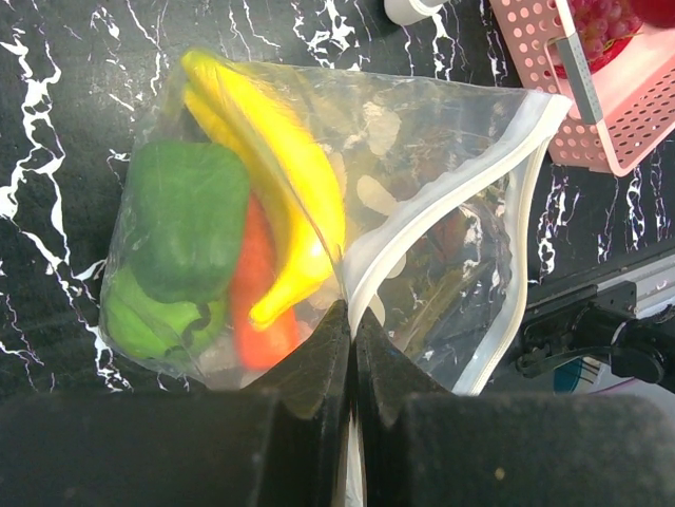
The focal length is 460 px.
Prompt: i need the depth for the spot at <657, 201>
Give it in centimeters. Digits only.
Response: 57.8

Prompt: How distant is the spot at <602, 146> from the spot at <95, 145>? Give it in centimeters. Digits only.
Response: 41.4

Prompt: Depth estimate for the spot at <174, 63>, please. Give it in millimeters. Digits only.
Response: 324

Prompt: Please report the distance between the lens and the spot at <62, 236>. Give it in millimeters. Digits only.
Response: 317

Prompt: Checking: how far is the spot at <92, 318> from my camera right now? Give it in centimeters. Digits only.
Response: 33.3

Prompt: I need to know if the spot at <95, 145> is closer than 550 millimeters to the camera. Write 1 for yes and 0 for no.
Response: 1

